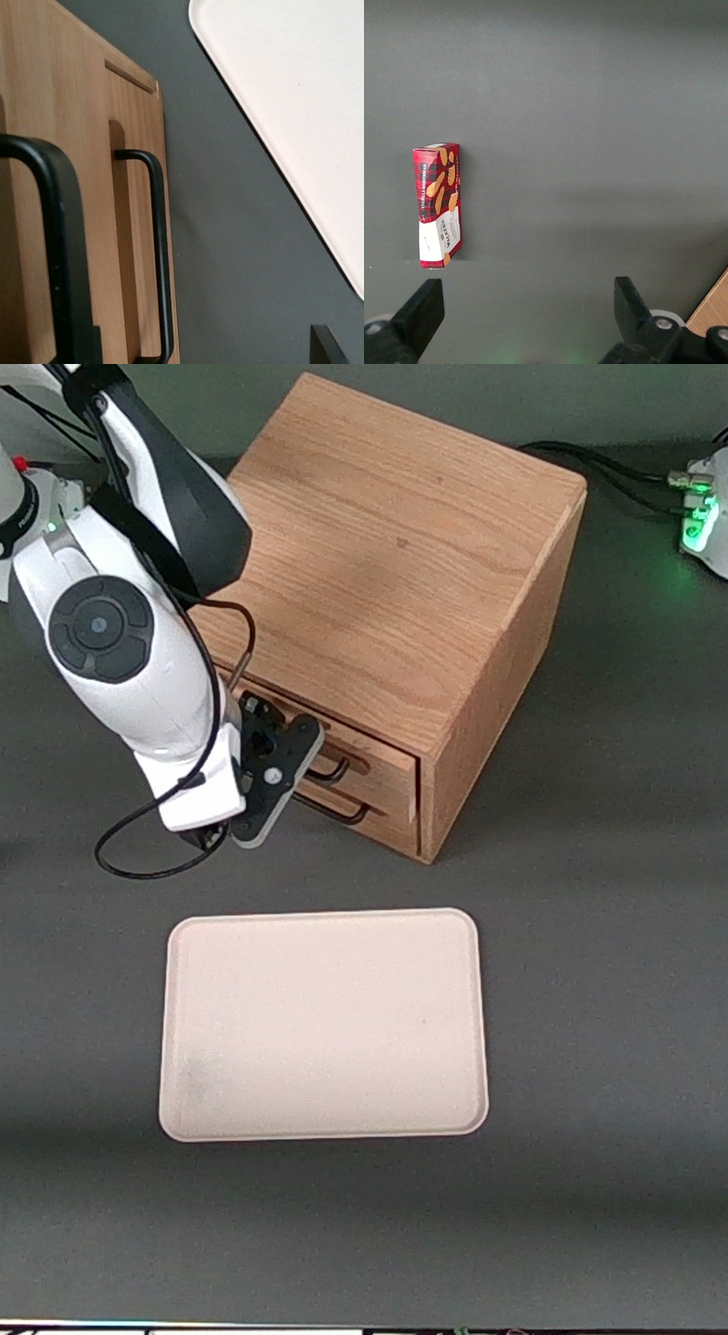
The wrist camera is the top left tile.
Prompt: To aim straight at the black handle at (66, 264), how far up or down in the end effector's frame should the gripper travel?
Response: Just 42mm up.

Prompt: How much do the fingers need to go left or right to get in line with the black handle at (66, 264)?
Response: Estimate: 39mm to the left.

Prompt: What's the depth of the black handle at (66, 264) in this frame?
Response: The black handle at (66, 264) sits about 109mm away.

